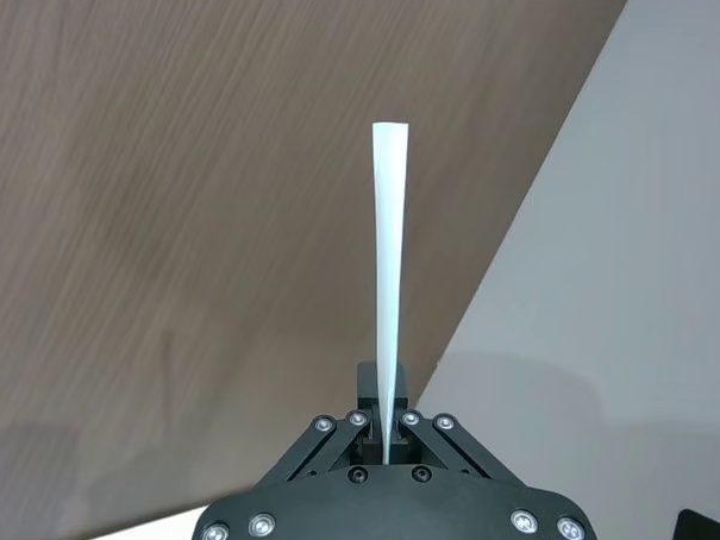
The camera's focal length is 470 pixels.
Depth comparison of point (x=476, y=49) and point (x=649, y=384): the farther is point (x=649, y=384).
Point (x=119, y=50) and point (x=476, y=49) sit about 32.2 cm from each other.
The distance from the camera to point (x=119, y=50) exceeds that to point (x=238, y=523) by 12.2 cm.
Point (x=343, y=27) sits 30.0 cm from the camera.
